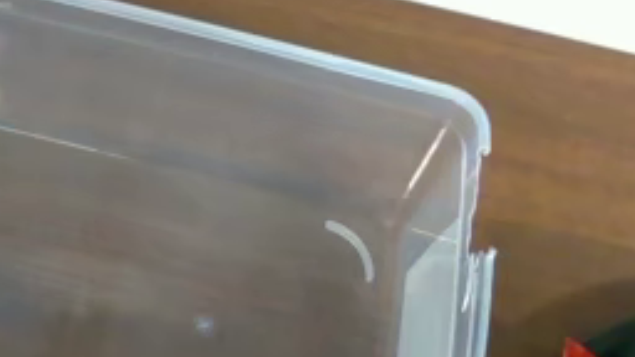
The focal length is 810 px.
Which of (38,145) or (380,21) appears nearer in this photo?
(38,145)

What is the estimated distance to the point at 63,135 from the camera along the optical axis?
41.6 centimetres

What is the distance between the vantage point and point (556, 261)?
1.442ft

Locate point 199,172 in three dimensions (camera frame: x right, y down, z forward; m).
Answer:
(-0.062, -0.003, 0.420)

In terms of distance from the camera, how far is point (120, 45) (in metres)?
0.36

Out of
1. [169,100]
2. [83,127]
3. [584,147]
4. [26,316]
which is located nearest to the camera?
[26,316]

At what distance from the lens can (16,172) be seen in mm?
402

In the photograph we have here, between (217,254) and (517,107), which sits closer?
(217,254)

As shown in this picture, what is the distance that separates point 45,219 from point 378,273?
16.9 cm

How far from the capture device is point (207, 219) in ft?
1.34

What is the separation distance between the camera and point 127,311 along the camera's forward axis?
14.68 inches

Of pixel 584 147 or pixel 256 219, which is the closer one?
pixel 256 219

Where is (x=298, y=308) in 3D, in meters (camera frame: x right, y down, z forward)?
(-0.010, 0.064, 0.392)

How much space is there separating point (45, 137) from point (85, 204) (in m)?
0.04

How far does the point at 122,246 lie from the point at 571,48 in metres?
0.31

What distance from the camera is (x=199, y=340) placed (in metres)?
0.37

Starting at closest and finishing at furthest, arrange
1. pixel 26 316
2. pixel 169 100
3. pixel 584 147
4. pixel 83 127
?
pixel 26 316
pixel 169 100
pixel 83 127
pixel 584 147

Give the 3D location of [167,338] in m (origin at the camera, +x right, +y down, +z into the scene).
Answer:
(-0.071, 0.075, 0.369)

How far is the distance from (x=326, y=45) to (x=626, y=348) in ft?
0.78

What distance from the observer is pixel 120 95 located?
1.276 ft

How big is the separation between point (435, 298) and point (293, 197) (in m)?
0.12

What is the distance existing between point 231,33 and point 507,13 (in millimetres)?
238

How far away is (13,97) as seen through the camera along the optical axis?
0.40 meters
